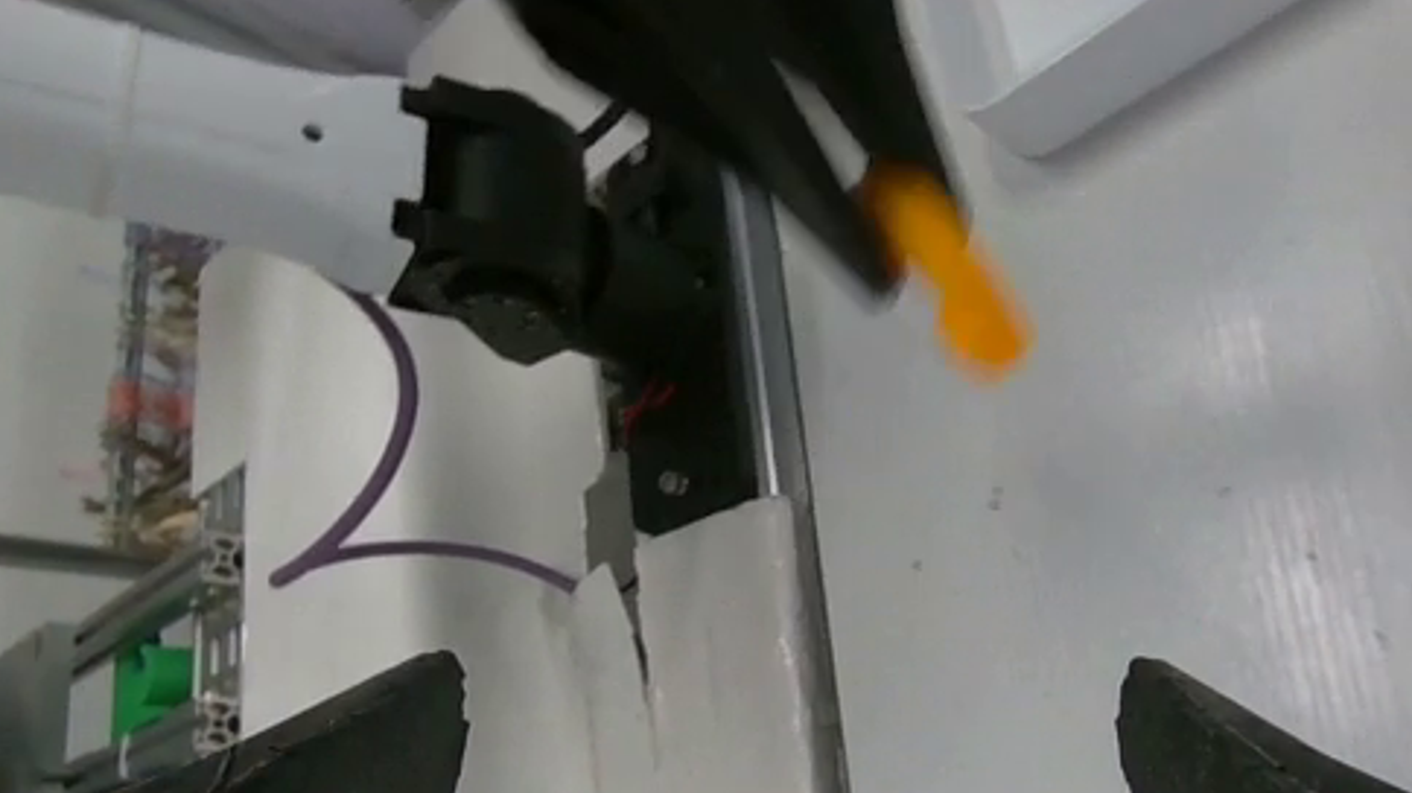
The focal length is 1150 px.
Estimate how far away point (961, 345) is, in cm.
18.4
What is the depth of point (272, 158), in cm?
37.6
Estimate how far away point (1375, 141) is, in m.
0.340
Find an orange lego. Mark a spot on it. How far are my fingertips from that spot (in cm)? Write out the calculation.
Where the fingertips would meet: at (786, 681), depth ≈ 14.9 cm
Orange lego: at (943, 281), depth ≈ 18.2 cm
Forward = object depth - fingertip depth = 18.2 - 14.9 = 3.3 cm
Right of the fingertips ≈ 2.4 cm
Down from the fingertips ≈ -6.0 cm
Distance = √(forward² + right² + down²) = √(3.3² + 2.4² + (-6.0)²) = 7.3 cm
